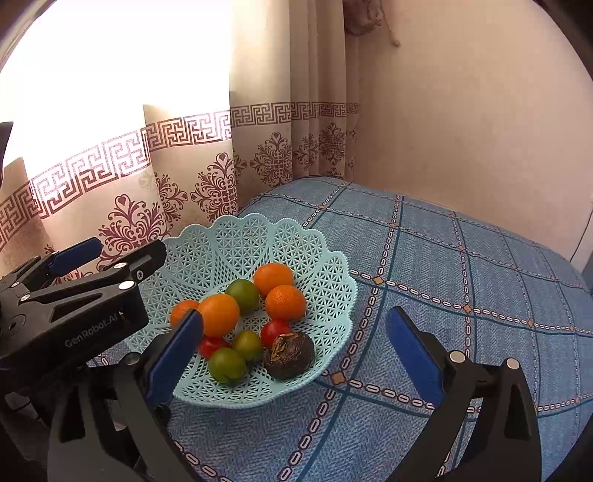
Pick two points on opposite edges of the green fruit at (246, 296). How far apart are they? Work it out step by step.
Physical span ≈ 3.5 cm
Endpoints: (234, 280), (255, 309)
Apparent span = √((255 - 234)² + (309 - 280)²) = 36 px
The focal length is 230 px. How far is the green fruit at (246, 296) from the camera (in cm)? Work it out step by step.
Depth = focal length × physical span / apparent span = 230 × 3.5 / 36 = 22.4 cm
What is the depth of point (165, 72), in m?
0.233
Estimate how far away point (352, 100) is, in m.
0.835
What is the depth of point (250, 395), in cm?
13.1
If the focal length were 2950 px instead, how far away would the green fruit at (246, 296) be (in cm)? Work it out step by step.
Depth = focal length × physical span / apparent span = 2950 × 3.5 / 36 = 286.8 cm
